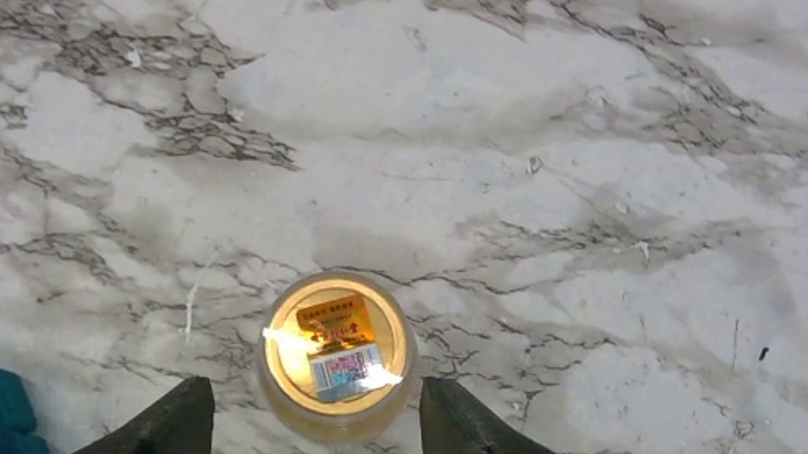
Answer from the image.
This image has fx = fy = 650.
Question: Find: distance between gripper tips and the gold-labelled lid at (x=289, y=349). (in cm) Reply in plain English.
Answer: Distance from the fingertips to the gold-labelled lid at (x=289, y=349): 2.0 cm.

